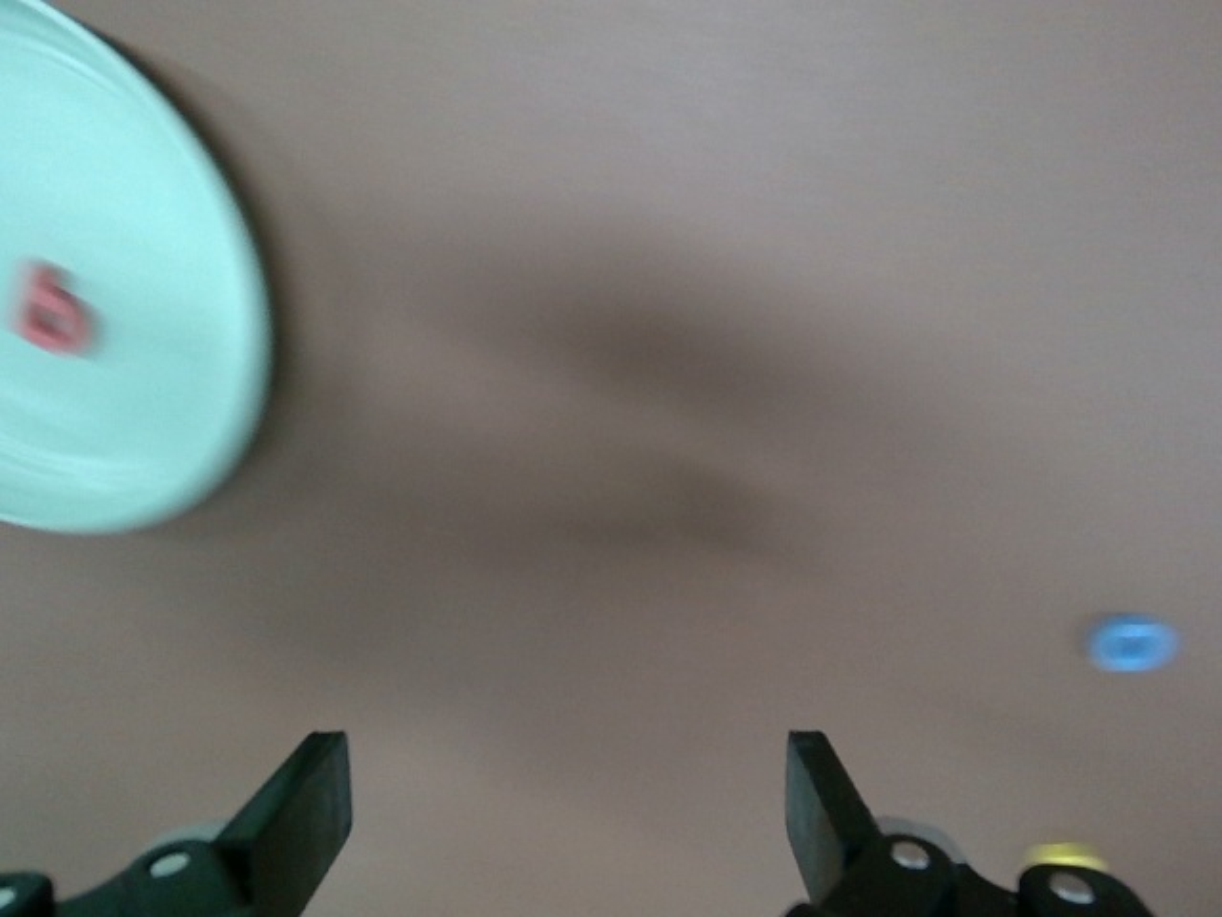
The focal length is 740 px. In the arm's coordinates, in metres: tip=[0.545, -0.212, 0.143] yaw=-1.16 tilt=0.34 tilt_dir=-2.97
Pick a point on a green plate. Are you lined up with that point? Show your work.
Green plate: at (115, 287)
Going straight down, the gripper lands at: (621, 469)
Error right in the image ≈ -0.193 m
Error up in the image ≈ 0.075 m
Image right, in the arm's axes = (cos(yaw), sin(yaw)) = (cos(-1.16), sin(-1.16)) = (0.399, -0.917)
Image up, in the arm's axes = (-sin(yaw), cos(yaw)) = (0.917, 0.399)
Move = error right * image right + error up * image up = -0.193 * (0.399, -0.917) + 0.075 * (0.917, 0.399) = (-0.008, 0.207) m
Target = tip + move = (0.545, -0.212) + (-0.008, 0.207) = (0.537, -0.005) m
Length of the move = sqrt((-0.008)^2 + 0.207^2) = 0.207 m
Lined up (within 0.02 m)? 0.207 >= 0.02, so no
